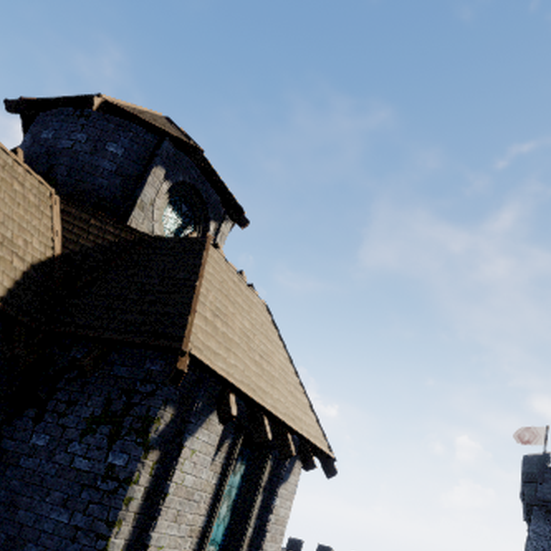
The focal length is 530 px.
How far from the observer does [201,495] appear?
9.00 m

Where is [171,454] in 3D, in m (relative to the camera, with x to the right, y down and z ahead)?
(-1.58, 2.82, 8.17)

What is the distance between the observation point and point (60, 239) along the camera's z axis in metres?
11.1

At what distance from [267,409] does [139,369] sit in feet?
8.41

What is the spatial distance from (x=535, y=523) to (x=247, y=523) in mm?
29525

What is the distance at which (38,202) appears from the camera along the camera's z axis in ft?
36.6

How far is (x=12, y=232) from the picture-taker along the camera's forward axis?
9887 millimetres

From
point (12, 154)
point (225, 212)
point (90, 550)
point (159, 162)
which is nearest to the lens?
point (90, 550)

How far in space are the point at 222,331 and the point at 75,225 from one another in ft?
13.7

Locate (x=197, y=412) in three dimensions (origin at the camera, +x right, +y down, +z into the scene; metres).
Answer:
(-1.21, 2.25, 8.47)

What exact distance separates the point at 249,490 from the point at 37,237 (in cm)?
634

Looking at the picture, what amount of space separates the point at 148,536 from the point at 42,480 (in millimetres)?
1872

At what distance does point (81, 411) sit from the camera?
855 centimetres

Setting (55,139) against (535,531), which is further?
(535,531)

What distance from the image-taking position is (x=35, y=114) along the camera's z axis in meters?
14.5

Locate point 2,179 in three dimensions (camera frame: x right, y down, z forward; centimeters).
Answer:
(-481, -161, 1042)

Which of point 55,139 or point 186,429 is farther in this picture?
point 55,139

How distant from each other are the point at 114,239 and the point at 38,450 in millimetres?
4833

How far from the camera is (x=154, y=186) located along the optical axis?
13283mm

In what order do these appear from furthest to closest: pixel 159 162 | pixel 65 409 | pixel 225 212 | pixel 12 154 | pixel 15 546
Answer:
pixel 225 212 > pixel 159 162 > pixel 12 154 > pixel 65 409 > pixel 15 546

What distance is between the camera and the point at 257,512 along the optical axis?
35.3 feet

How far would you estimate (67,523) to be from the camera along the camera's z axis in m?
7.58

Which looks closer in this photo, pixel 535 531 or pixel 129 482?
pixel 129 482
